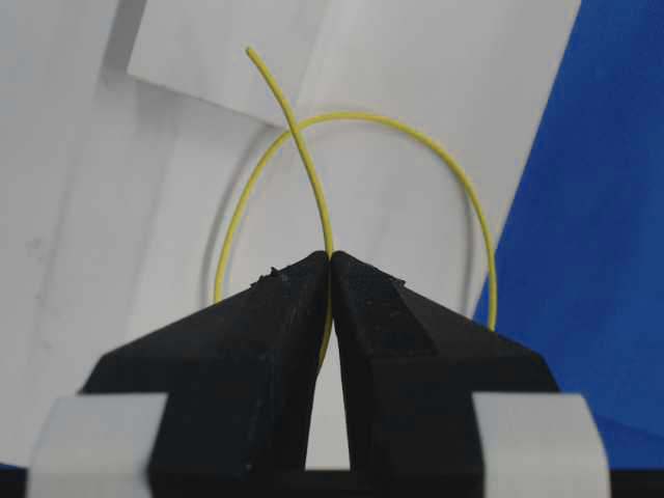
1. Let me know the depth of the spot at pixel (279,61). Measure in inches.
8.8
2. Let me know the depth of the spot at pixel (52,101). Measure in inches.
9.1
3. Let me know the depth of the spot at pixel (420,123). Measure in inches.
9.9
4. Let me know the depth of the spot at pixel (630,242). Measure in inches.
10.8
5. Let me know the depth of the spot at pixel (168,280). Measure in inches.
9.8
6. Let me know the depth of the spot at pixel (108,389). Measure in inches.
2.8
